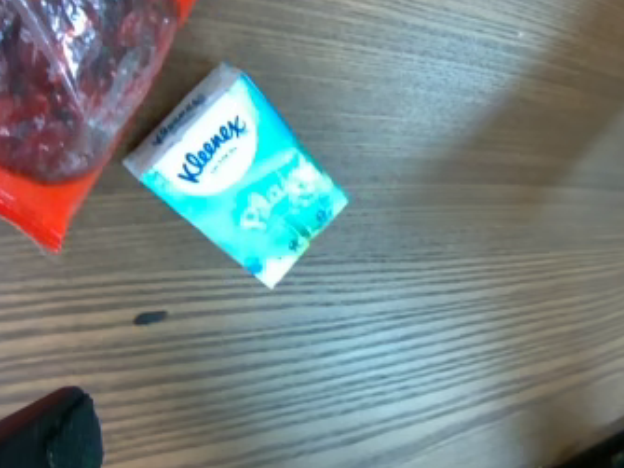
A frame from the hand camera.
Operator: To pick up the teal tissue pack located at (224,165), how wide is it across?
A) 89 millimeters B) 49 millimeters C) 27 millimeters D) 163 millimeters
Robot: B
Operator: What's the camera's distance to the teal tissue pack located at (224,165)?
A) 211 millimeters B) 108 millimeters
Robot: A
